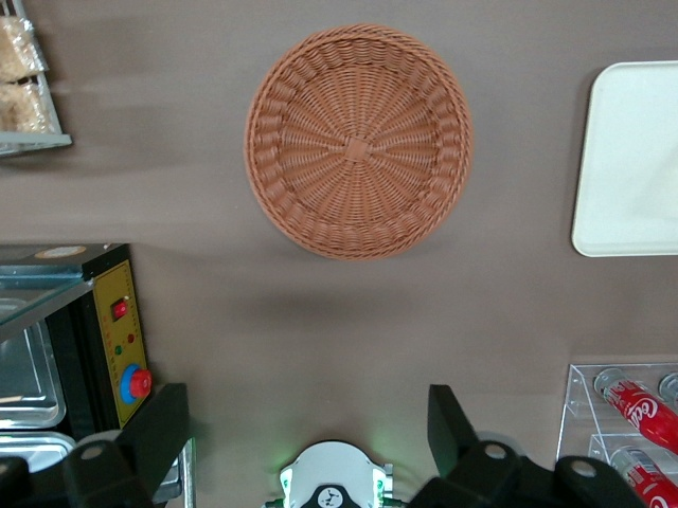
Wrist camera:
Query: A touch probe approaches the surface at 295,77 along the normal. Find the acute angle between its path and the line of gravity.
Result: 57°
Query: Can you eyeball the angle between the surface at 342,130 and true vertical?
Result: 89°
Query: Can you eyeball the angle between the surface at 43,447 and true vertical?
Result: 87°
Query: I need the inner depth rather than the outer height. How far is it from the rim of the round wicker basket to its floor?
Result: 46 mm
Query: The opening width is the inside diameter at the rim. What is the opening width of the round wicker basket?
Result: 275 mm
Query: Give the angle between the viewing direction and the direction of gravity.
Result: 16°
